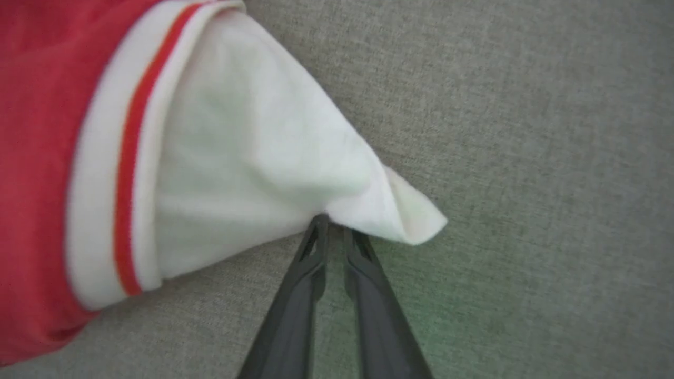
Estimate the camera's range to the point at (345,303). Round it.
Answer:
0.10 m
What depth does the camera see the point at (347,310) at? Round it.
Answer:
0.10 m
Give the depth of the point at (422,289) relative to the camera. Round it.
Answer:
0.10 m
